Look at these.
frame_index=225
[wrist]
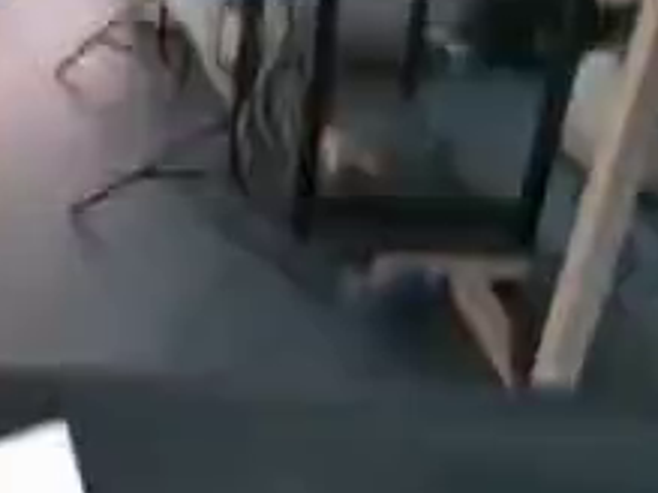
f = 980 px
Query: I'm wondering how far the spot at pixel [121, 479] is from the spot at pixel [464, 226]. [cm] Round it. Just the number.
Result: 216
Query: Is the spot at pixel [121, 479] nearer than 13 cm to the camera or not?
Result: no
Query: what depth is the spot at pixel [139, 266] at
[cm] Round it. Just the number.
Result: 215
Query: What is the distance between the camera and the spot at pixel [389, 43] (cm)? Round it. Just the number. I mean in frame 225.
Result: 382
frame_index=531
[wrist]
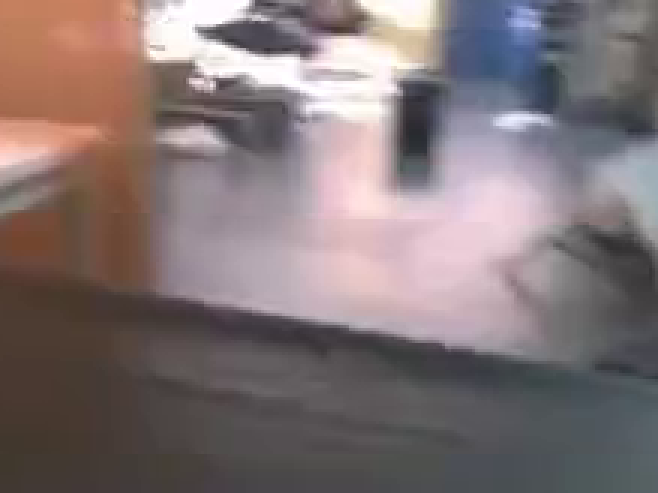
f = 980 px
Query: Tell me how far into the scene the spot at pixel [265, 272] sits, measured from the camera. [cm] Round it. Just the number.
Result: 351
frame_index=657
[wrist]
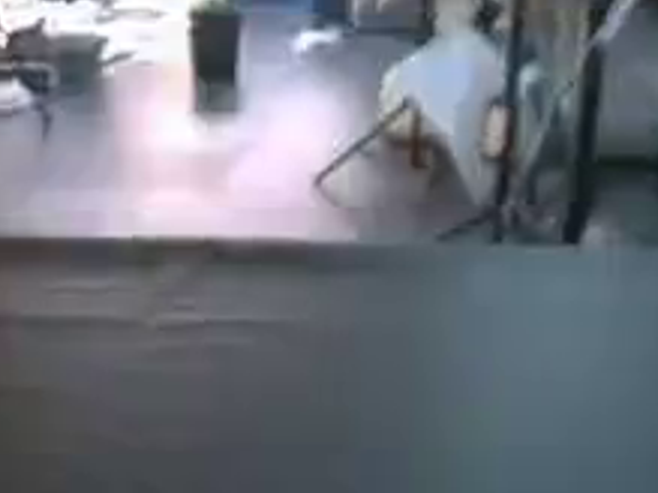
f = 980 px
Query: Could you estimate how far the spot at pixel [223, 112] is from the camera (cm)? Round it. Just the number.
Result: 480
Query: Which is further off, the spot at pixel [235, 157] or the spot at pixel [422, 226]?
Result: spot at pixel [235, 157]
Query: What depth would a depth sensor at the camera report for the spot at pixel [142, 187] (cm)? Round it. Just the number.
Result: 371
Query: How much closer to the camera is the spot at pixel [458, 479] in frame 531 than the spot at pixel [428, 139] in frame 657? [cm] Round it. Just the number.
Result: 335
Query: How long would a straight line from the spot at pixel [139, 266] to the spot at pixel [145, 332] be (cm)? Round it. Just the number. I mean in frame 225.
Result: 26
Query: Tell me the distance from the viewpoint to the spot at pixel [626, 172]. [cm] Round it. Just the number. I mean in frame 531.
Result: 351
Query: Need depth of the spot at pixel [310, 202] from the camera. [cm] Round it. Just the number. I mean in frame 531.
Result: 447
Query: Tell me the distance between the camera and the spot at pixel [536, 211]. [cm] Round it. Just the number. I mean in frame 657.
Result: 278
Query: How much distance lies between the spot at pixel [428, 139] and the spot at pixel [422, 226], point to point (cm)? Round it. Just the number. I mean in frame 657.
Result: 66
